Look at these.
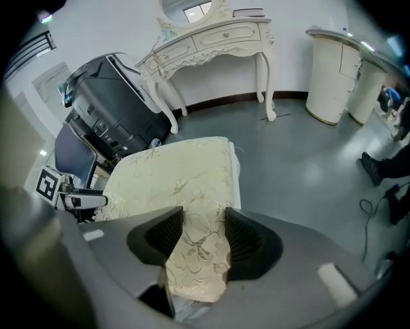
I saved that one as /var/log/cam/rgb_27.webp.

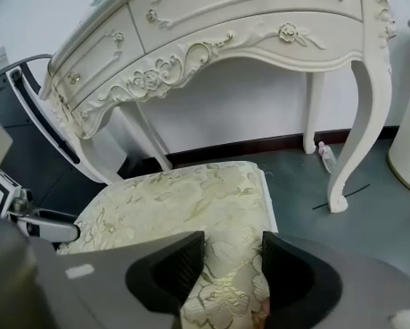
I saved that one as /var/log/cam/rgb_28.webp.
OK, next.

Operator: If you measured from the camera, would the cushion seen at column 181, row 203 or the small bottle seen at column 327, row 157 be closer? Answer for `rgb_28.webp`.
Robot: cushion
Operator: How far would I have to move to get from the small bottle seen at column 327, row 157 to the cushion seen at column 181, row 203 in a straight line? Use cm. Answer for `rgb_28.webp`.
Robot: 78.5
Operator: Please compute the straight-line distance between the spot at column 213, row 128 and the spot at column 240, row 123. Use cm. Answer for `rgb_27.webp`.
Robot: 25.0
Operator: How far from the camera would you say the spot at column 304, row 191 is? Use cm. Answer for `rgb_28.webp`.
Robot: 50.2
